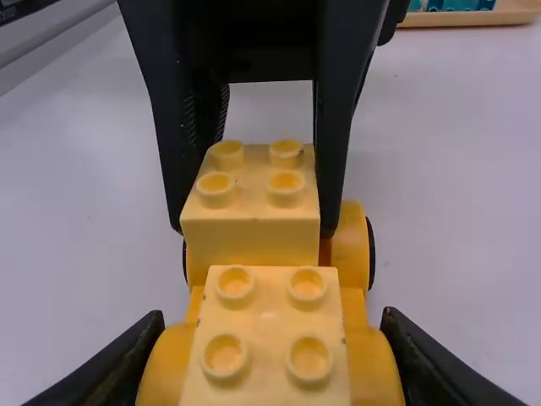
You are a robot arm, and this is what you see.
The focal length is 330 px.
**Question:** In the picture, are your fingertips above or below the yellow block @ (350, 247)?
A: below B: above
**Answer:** A

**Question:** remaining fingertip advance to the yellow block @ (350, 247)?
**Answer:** 0.013 m

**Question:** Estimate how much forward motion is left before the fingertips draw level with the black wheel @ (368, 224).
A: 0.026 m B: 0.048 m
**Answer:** A

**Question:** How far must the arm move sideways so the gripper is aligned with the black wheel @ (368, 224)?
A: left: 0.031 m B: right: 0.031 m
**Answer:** B

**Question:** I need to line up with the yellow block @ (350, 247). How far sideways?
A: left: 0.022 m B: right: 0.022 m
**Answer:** B

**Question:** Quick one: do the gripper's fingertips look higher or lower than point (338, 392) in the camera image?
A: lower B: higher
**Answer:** B

